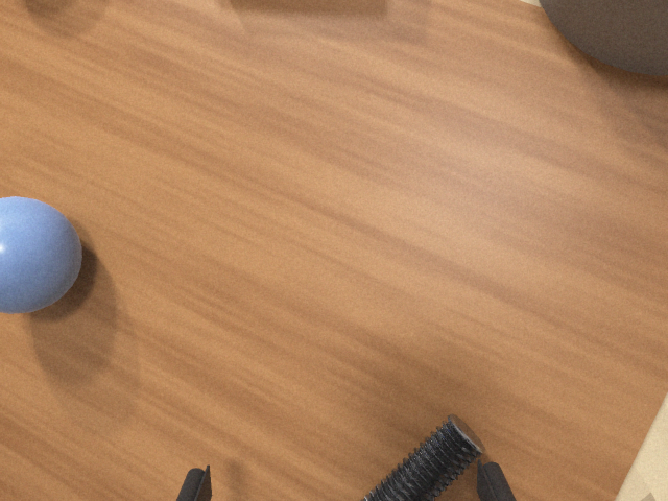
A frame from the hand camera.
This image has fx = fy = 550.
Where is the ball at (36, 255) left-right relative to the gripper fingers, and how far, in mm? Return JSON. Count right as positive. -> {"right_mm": -104}
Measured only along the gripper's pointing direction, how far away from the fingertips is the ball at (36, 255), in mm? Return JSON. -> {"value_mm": 38}
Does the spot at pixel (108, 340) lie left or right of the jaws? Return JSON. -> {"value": "left"}
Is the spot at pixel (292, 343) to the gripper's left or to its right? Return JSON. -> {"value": "left"}
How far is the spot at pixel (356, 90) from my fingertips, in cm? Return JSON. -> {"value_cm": 13.1}
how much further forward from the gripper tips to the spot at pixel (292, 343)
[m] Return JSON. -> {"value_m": 0.044}
